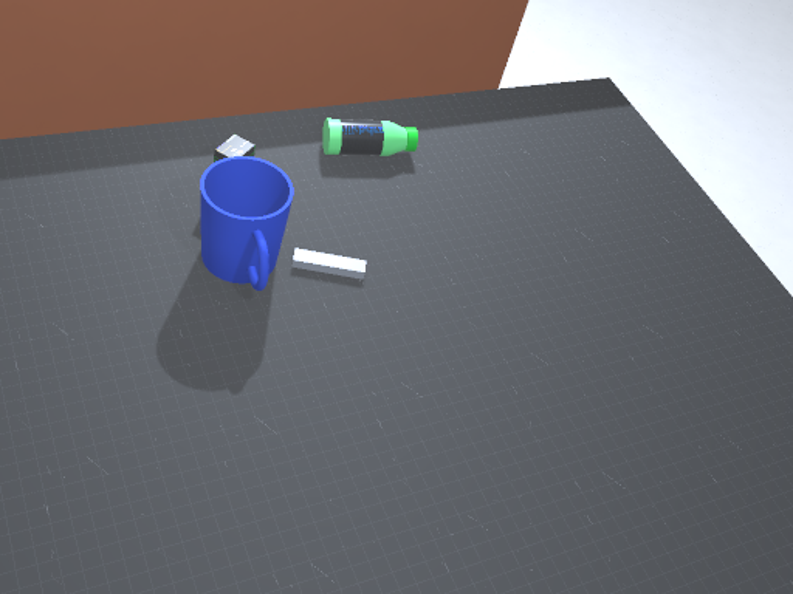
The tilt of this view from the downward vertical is 43°.
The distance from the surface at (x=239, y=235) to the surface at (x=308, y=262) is 11 cm.
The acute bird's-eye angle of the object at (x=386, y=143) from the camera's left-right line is 11°.
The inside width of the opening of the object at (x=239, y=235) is 9 cm.
